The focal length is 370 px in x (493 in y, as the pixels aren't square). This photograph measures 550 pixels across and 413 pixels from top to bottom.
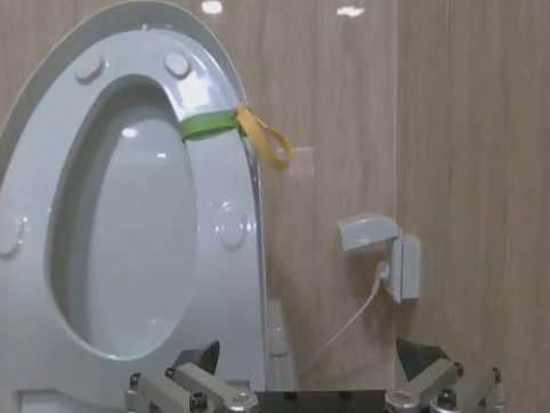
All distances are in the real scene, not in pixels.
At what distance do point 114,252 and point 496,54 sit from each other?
569 mm

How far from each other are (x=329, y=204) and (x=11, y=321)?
0.61m

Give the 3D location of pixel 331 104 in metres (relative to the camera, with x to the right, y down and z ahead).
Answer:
(0.132, -0.178, 0.858)

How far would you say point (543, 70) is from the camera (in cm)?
36.9

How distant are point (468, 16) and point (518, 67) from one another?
14.8cm

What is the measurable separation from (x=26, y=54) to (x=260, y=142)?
2.207ft

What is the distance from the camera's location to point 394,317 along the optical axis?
0.82 m

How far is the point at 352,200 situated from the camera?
86.0 centimetres

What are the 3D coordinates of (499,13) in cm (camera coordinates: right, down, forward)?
(28.1, -18.2, 45.3)

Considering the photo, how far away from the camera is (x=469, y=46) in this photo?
1.720 feet

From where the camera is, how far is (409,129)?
772 millimetres

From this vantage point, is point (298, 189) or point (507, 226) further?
point (298, 189)

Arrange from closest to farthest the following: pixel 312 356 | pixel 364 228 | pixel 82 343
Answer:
pixel 82 343
pixel 364 228
pixel 312 356

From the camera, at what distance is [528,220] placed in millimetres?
385

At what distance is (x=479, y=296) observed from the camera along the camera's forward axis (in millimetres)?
481

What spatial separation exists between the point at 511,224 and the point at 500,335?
0.11 m

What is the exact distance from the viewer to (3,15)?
0.86 metres

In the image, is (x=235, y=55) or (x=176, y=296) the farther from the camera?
(x=235, y=55)

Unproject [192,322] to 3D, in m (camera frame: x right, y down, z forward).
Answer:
(-0.110, 0.115, 0.488)

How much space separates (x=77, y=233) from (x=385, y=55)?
2.262ft

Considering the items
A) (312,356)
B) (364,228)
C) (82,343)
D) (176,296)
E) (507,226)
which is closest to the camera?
(507,226)

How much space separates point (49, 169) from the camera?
0.54 m

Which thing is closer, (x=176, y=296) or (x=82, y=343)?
(x=82, y=343)
